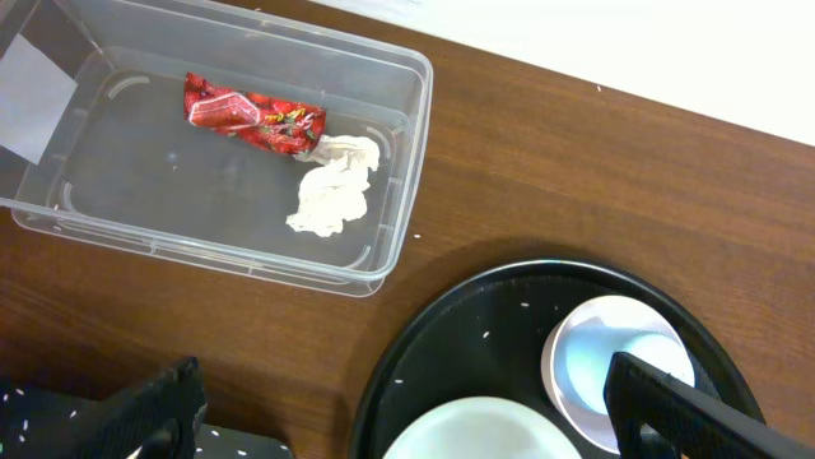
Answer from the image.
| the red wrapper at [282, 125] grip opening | 1.8 inches |
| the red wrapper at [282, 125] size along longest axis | 5.2 inches |
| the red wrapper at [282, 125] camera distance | 15.0 inches |
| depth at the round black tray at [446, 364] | 14.1 inches |
